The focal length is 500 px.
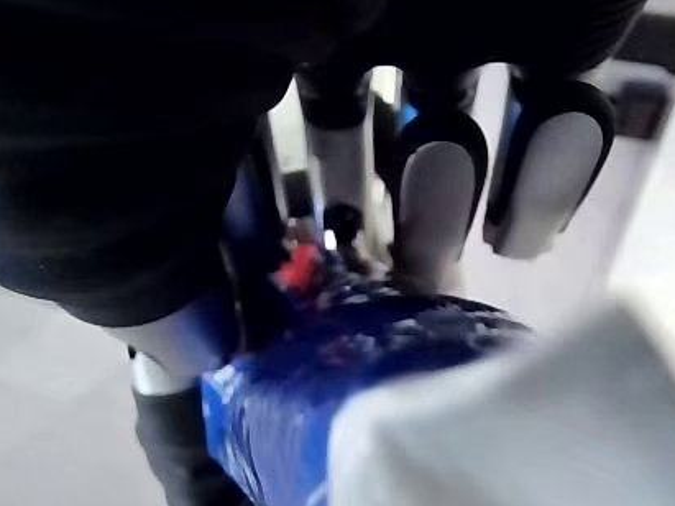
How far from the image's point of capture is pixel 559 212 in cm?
11.8

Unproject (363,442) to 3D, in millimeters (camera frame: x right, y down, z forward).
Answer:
(3, 23, 58)

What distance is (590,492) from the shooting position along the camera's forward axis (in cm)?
5.0

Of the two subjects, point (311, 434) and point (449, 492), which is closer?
point (449, 492)

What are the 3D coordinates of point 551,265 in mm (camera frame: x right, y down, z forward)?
(297, 16, 664)

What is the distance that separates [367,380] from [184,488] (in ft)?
0.47

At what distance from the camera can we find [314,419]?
0.07 metres

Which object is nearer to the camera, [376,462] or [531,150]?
[376,462]

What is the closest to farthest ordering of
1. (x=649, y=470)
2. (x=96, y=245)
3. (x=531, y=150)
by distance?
1. (x=649, y=470)
2. (x=96, y=245)
3. (x=531, y=150)

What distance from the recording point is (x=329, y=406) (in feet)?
0.23

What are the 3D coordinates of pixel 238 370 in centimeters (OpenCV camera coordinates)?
(-2.6, 3.2, 13.5)

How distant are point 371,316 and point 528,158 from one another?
0.158 ft

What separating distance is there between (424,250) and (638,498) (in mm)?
104

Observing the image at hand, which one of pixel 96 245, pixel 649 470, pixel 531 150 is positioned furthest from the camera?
pixel 531 150

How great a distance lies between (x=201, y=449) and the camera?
0.18m

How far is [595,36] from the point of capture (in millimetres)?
85

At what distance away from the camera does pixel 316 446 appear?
71 millimetres

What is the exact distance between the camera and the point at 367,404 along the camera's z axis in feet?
0.20

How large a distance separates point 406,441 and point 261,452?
4.9 cm

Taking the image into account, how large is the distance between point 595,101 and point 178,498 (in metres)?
0.19

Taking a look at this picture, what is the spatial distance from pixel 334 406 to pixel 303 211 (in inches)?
4.63

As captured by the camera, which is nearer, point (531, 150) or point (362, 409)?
point (362, 409)

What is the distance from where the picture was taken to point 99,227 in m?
0.07
